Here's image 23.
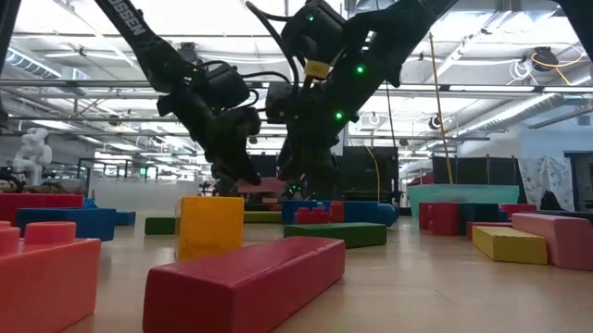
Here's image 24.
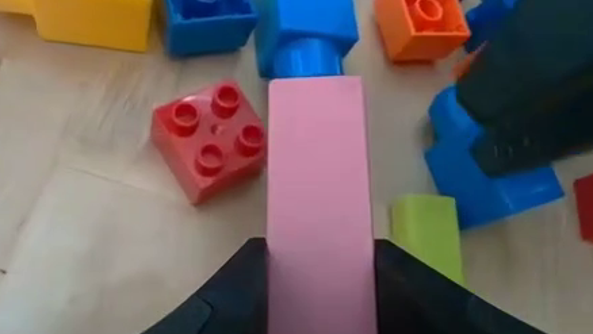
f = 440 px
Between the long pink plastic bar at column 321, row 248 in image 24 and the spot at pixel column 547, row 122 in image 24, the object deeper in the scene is the spot at pixel column 547, row 122 in image 24.
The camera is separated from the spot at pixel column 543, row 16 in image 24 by 9.0 centimetres.
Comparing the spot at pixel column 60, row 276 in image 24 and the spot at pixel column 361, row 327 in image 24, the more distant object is the spot at pixel column 60, row 276 in image 24.
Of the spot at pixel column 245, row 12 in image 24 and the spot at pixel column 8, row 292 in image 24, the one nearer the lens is the spot at pixel column 8, row 292 in image 24.
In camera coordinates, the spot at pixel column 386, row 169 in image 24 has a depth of 18.8 centimetres.
